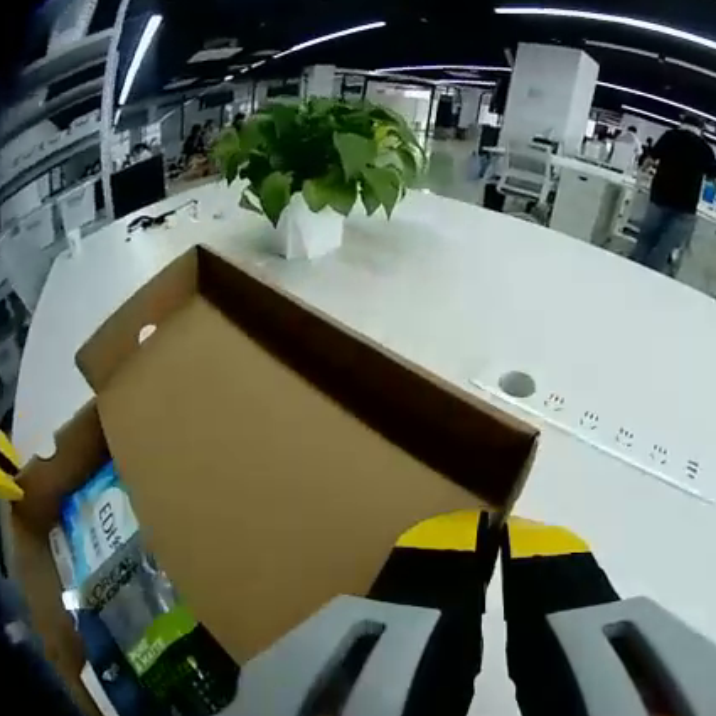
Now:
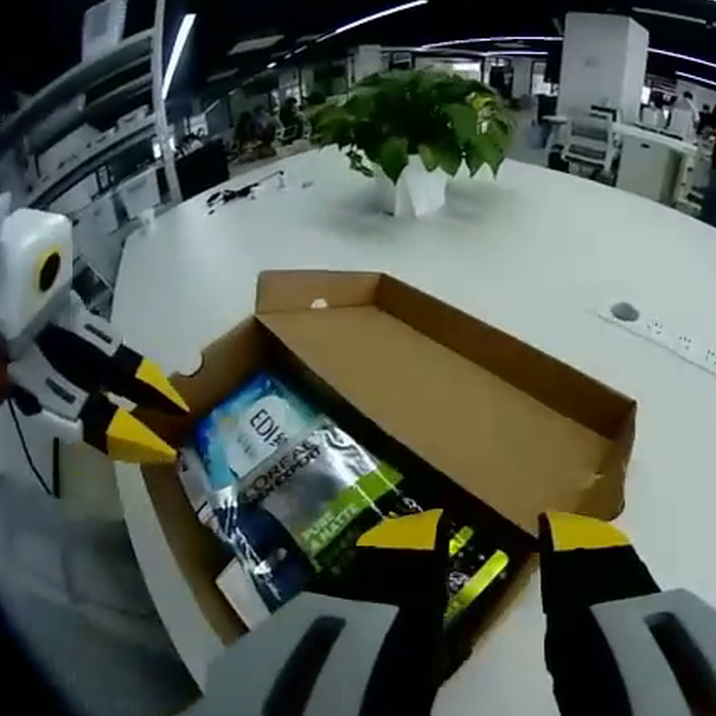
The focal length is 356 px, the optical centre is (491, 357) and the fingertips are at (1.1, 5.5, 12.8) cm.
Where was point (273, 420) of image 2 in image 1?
[114, 518]
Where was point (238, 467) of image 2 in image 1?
[90, 562]
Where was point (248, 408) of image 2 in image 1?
[100, 497]
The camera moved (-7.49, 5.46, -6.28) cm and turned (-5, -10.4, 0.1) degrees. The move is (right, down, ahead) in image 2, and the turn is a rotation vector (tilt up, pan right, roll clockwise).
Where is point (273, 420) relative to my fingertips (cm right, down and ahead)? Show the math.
Same point in image 1: (114, 518)
Lens distortion: too large to triangulate
Estimated depth ~ 24.1 cm
Right of the camera ~ -17.3 cm
Down from the camera ~ 5.0 cm
From the fingertips = (right, down, depth) - fingertips = (-17.3, 5.0, 24.1) - (1.1, 5.5, 12.8) = (-18.4, -0.5, 11.3) cm
Between the fingers? no
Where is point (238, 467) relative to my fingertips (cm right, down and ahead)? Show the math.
Same point in image 1: (90, 562)
Lens distortion: too large to triangulate
Estimated depth ~ 21.2 cm
Right of the camera ~ -19.4 cm
Down from the camera ~ 8.4 cm
From the fingertips = (right, down, depth) - fingertips = (-19.4, 8.4, 21.2) - (1.1, 5.5, 12.8) = (-20.5, 2.9, 8.4) cm
Between the fingers? no
